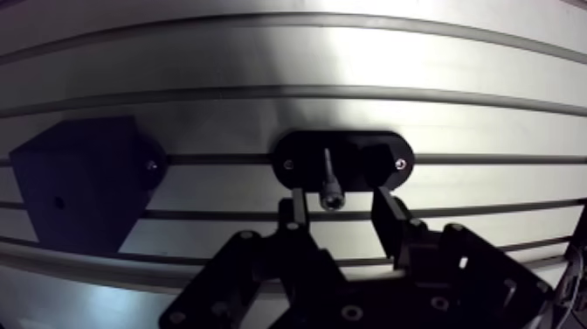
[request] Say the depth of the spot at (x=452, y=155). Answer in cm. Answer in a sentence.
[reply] It's 24.6 cm away.
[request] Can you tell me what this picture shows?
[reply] A black two-fingered gripper is in front of a grooved silver metal surface that has a black rounded mount with a small metal piece sticking out and a dark purplish block to the left.
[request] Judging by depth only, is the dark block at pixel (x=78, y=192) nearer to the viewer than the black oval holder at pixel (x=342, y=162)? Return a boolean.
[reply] true
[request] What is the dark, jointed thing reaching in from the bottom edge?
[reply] It looks like a robot gripper with two fingers.
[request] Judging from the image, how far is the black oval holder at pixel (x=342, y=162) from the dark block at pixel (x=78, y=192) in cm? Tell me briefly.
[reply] Straight line: 17.9 cm.
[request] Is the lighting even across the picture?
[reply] No, some of the metal surface is bright while the corners and the dark objects are in deep shadow.
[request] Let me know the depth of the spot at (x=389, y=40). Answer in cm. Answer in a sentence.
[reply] The camera is 20.7 cm from the spot at (x=389, y=40).
